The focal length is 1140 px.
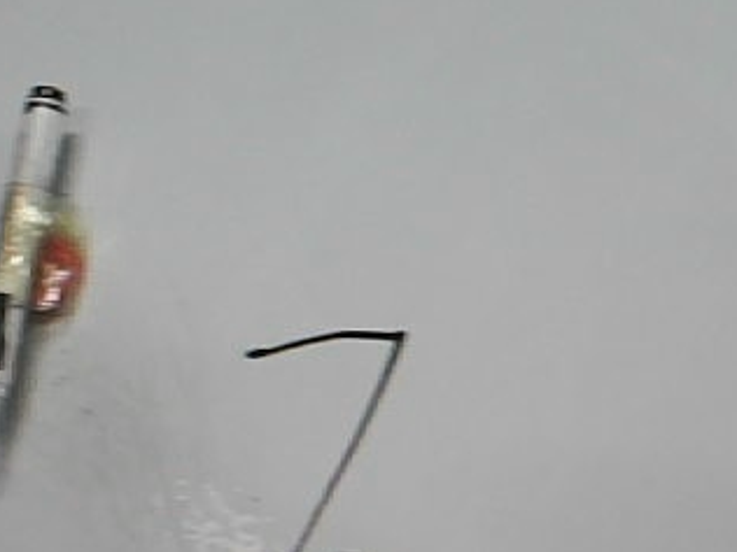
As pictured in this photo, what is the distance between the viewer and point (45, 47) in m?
0.462

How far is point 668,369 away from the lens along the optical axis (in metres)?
0.320

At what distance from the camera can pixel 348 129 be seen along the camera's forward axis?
388 mm

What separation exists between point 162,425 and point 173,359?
2.3 cm

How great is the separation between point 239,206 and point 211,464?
0.299 feet

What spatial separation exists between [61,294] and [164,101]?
0.082m

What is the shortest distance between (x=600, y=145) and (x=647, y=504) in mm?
107

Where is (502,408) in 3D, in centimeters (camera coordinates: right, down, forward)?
(3.9, 3.9, 33.7)

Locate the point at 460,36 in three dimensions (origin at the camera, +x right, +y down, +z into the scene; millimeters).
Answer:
(30, -78, 379)

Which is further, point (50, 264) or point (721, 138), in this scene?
point (50, 264)

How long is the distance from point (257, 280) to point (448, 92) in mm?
89

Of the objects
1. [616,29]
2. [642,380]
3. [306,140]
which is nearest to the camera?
[642,380]

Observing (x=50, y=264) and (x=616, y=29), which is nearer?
(x=616, y=29)

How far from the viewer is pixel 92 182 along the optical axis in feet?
1.416

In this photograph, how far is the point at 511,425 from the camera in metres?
0.334

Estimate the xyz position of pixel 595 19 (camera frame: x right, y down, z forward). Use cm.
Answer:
(6.9, -7.8, 35.9)

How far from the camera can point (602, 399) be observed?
1.066ft

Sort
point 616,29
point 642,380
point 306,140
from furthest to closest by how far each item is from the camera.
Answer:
point 306,140, point 616,29, point 642,380

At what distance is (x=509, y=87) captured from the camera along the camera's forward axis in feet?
1.201

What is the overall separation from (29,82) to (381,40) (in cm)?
15.7

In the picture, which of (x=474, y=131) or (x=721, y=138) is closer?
(x=721, y=138)

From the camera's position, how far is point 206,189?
1.337 ft

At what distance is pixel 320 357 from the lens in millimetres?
368
